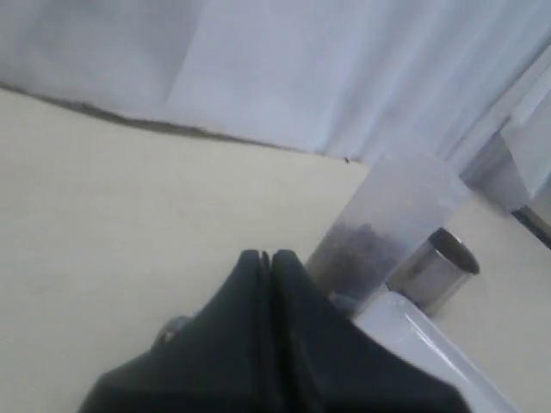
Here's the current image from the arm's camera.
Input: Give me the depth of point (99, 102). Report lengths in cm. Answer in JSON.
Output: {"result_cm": 48.3}
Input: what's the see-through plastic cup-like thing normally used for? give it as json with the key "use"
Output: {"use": "holding drinks or small items"}
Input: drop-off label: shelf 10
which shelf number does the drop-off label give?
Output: shelf 10
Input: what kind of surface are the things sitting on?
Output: they're on a plain, pale beige tabletop.
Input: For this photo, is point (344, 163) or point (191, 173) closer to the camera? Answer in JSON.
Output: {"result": "point (191, 173)"}
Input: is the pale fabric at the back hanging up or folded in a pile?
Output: hanging up
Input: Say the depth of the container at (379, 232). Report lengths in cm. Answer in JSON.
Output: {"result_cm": 37.3}
